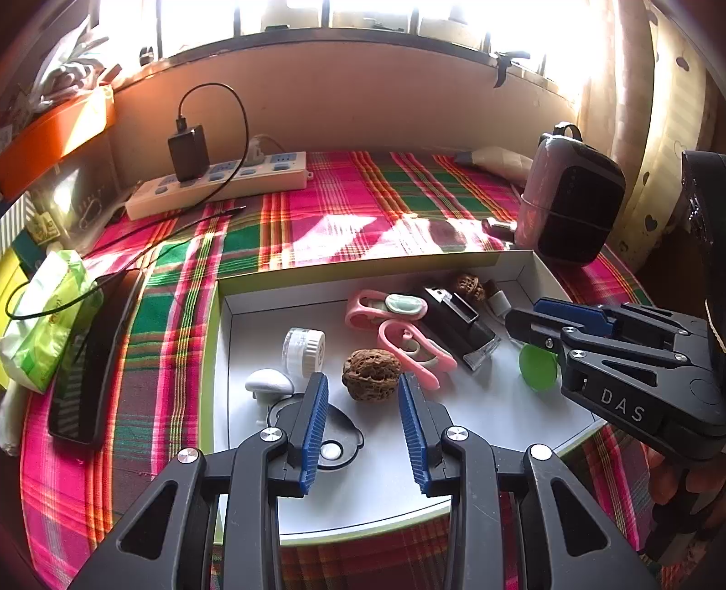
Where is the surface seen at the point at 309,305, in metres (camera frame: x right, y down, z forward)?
(-0.036, 0.007, 0.189)

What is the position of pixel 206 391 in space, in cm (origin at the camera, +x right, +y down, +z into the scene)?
(-7.5, 4.5, 11.3)

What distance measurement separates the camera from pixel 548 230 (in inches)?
8.44

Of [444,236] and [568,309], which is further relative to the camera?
[444,236]

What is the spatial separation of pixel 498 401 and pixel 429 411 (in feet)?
0.293

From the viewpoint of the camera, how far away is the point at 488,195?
13.90 inches

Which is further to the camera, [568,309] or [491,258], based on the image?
[491,258]

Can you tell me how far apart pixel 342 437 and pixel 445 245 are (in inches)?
7.70

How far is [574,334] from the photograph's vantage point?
10.0 cm

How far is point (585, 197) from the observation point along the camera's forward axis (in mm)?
185

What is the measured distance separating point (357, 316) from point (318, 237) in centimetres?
10.5

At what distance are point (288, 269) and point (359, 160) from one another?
0.973 ft

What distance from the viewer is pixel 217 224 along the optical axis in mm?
261

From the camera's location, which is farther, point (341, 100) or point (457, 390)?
point (341, 100)

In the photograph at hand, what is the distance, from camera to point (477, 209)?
1.038 feet

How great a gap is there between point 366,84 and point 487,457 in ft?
1.579

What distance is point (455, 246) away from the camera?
0.836 feet

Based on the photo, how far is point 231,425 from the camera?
0.129m

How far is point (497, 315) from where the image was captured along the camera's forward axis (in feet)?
0.625

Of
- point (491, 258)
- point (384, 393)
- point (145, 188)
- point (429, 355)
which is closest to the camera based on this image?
point (384, 393)

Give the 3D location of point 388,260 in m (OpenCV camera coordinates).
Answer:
(0.016, -0.022, 0.178)

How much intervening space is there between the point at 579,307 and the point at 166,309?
289mm

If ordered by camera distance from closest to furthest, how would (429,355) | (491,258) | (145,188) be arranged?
(429,355) < (491,258) < (145,188)
